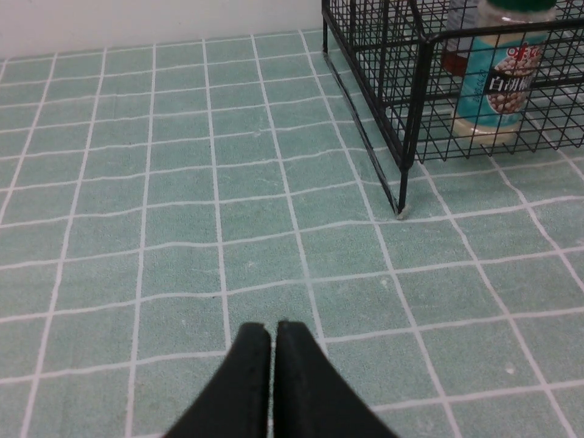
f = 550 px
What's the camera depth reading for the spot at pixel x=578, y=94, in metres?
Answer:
0.468 metres
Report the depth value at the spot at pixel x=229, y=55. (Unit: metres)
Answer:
0.523 metres
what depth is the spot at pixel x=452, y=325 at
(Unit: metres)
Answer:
0.290 metres
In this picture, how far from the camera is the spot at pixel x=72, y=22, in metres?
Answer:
0.536 metres
